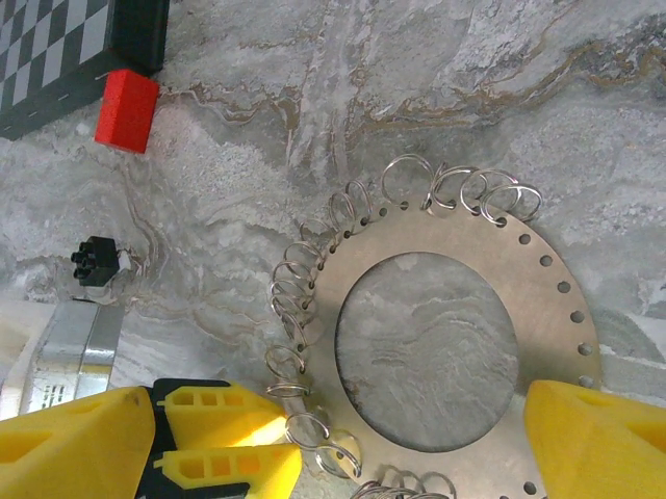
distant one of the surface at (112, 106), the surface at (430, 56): The surface at (112, 106).
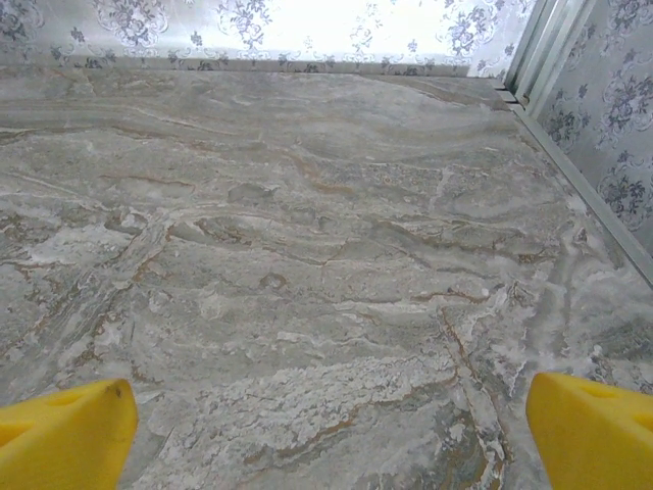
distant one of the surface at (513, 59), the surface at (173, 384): The surface at (513, 59).
